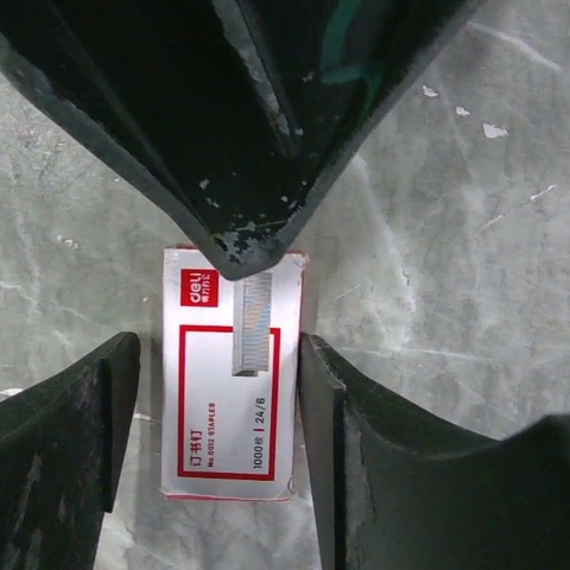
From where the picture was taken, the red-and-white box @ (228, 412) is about 140 mm away.
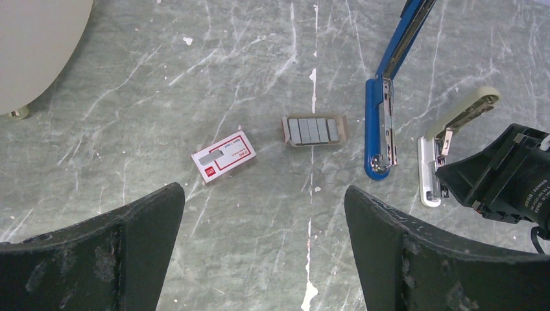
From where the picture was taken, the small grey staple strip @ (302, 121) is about 378 mm away.
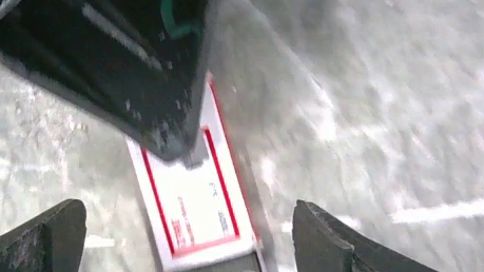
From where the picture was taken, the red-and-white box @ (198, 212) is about 171 mm away.
